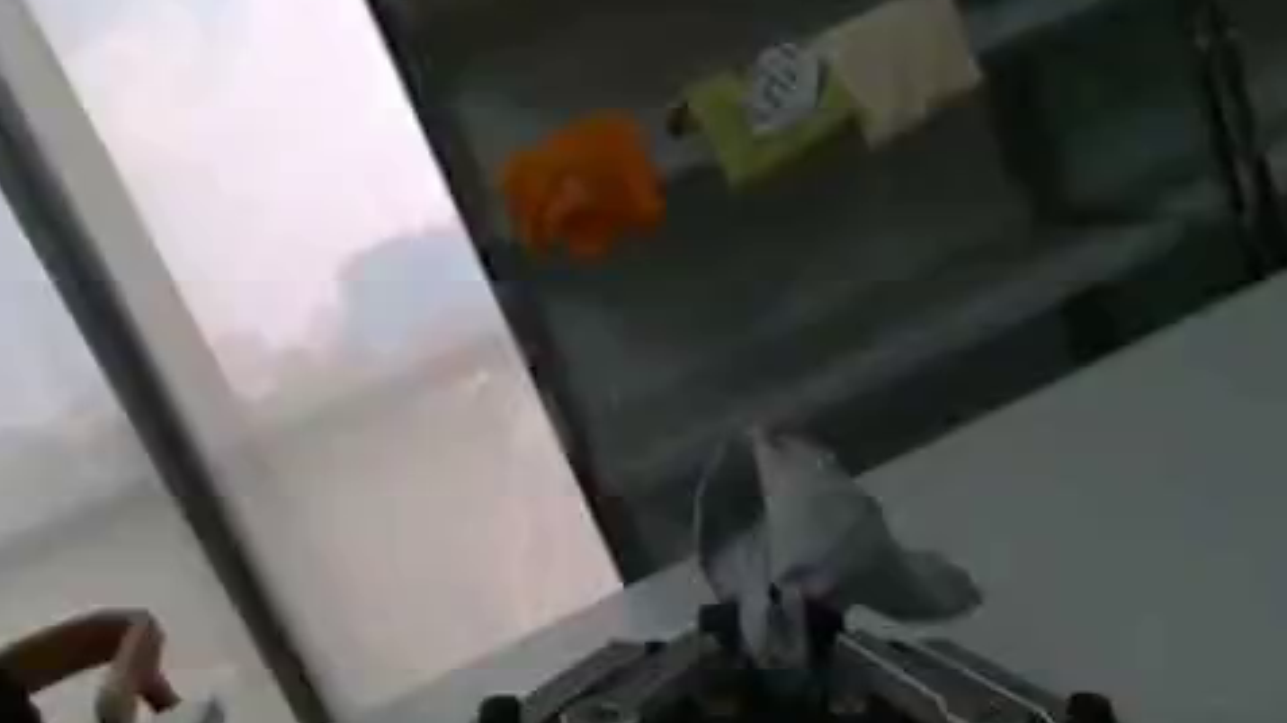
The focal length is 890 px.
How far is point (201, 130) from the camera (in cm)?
152.6
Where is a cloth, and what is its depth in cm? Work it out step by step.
Pixel: (899, 52)
Edges: (877, 6), (932, 114)
Size in the image = √((932 - 877)² + (114 - 6)²) = 121 px
Real size ≈ 15.6 cm
Depth = focal length · real size / size in the image = 890 · 15.6 / 121 = 114.7 cm
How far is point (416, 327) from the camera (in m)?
1.632
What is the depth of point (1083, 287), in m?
1.229
